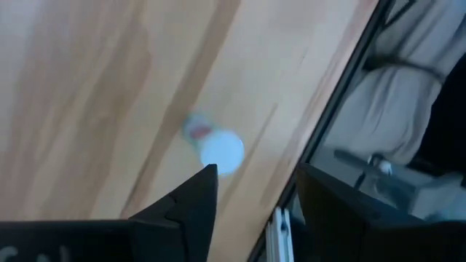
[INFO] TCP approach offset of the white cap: 0.030m
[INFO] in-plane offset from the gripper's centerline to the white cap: left: 0.018m, up: 0.001m
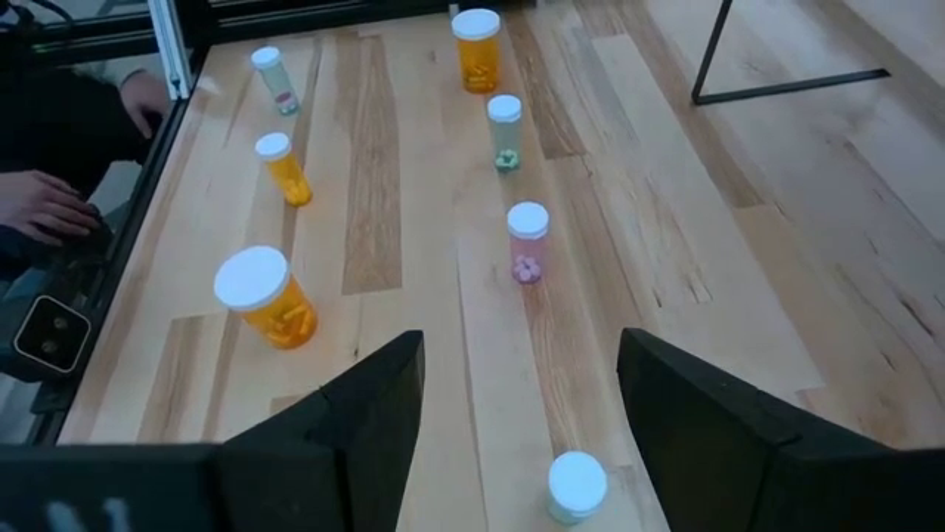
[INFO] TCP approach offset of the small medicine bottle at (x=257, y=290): 0.171m
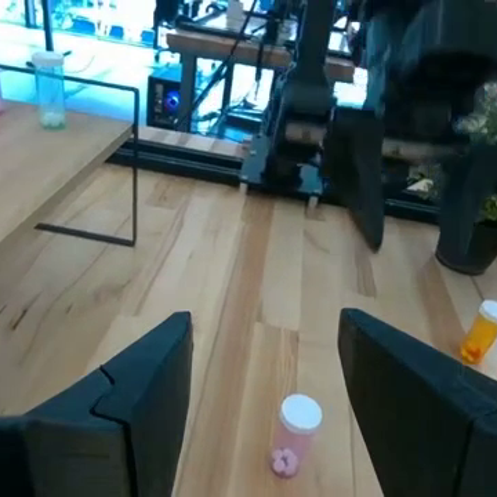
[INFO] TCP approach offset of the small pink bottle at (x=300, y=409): 0.142m
